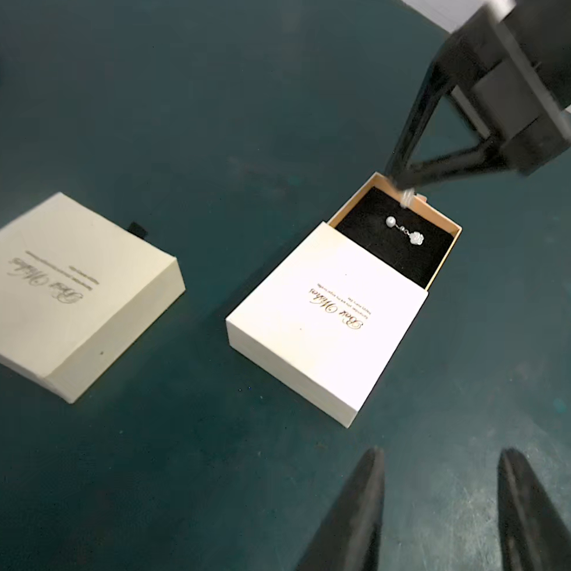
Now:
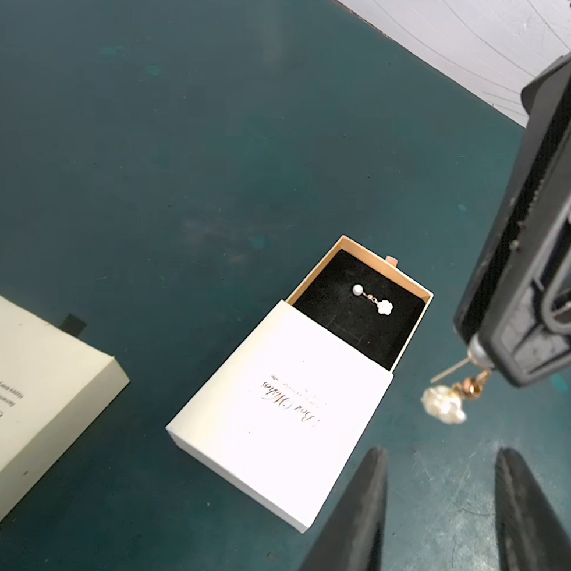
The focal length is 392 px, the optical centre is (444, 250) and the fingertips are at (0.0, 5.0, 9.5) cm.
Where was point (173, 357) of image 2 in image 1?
[222, 272]
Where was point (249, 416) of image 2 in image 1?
[299, 316]
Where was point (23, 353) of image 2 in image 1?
[96, 248]
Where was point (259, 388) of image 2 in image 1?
[307, 293]
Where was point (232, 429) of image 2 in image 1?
[284, 325]
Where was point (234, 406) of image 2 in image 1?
[285, 306]
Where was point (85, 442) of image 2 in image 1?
[149, 337]
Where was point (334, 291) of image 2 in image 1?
[369, 221]
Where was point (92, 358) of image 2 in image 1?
[157, 257]
